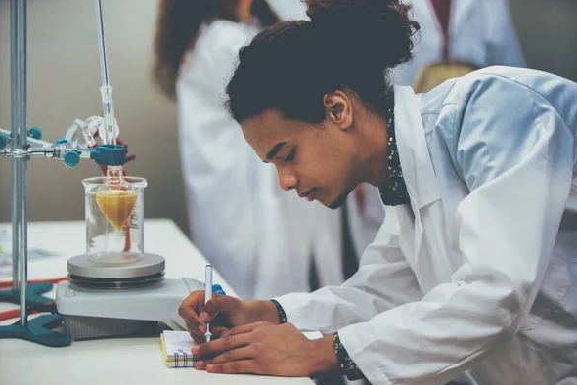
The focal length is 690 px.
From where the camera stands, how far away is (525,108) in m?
1.08

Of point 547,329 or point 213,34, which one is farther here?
point 213,34

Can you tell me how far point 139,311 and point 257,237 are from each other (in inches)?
68.3

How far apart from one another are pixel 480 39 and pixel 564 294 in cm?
213

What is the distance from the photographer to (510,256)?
0.99m

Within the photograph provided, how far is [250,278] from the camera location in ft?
9.57

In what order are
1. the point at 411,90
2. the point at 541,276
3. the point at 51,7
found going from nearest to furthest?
the point at 541,276 → the point at 411,90 → the point at 51,7

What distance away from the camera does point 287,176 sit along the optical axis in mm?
1307

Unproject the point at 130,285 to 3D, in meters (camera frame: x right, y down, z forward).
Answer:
(-0.27, 0.16, 1.20)

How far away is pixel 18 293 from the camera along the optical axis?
55.3 inches

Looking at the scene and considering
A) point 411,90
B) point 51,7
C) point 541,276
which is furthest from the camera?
point 51,7

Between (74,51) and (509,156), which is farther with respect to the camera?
(74,51)

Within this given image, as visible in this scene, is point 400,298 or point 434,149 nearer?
point 434,149

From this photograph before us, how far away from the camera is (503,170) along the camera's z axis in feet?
3.40

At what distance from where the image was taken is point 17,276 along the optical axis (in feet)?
4.64

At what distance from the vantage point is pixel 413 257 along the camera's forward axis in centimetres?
138

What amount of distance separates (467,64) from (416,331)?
2285mm

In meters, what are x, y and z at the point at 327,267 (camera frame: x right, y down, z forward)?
(0.16, 0.32, 2.91)

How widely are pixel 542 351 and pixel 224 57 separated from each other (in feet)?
6.56

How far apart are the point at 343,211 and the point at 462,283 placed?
1.94m

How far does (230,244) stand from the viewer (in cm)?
290

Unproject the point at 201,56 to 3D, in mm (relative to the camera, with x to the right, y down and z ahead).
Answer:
(-359, -566, 2866)

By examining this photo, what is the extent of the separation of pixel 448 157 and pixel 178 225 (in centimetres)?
189
